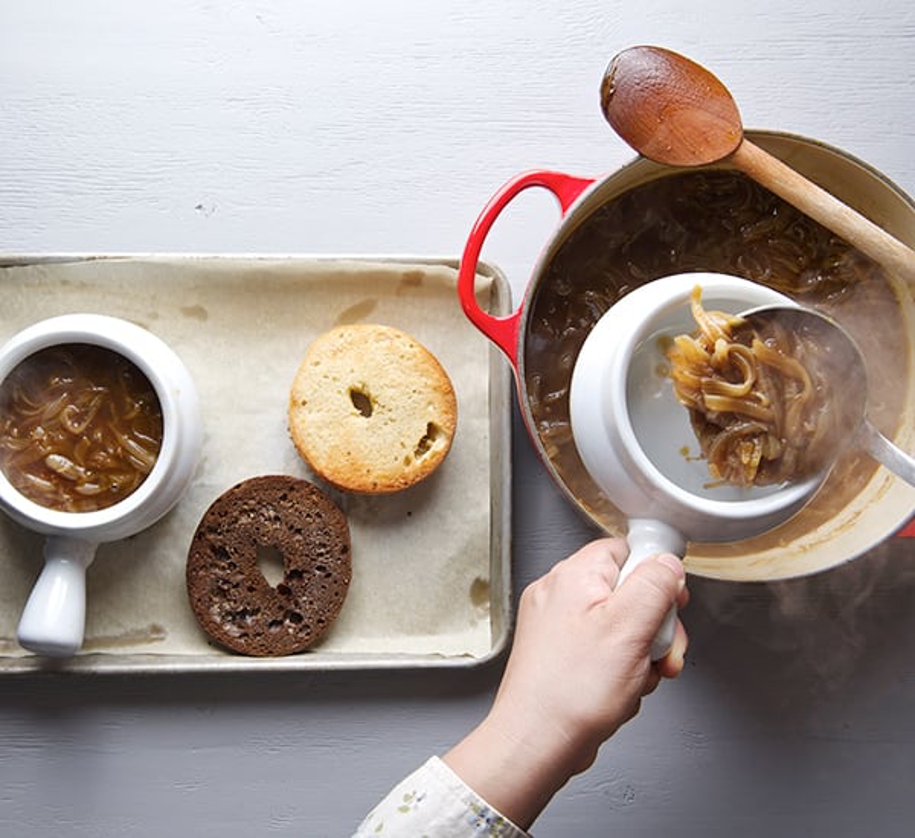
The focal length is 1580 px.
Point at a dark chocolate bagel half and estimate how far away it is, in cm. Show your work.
Position in the image: (243, 575)
Opposite edges: (243, 652), (296, 477)
Size in the image = sqrt((296 - 243)^2 + (652 - 477)^2) = 183 px
Real size ≈ 10.5 cm
Depth = focal length * real size / size in the image = 1580 * 10.5 / 183 = 90.7 cm
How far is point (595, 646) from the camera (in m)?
0.757
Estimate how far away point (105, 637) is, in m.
0.908
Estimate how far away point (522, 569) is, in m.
0.937
